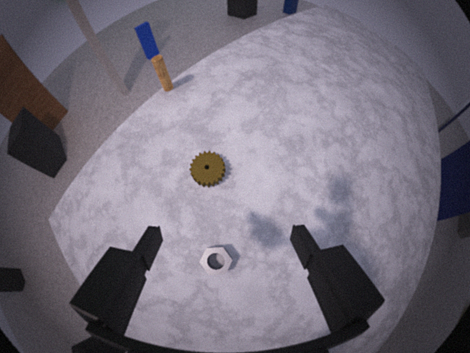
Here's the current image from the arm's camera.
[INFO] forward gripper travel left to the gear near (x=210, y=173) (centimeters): 14.7
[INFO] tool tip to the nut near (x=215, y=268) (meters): 0.134
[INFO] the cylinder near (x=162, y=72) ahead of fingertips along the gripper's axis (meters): 0.240
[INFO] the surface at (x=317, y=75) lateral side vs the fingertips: right
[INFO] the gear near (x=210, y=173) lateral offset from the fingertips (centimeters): 2.3 left
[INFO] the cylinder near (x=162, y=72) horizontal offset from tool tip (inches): 5.0 left
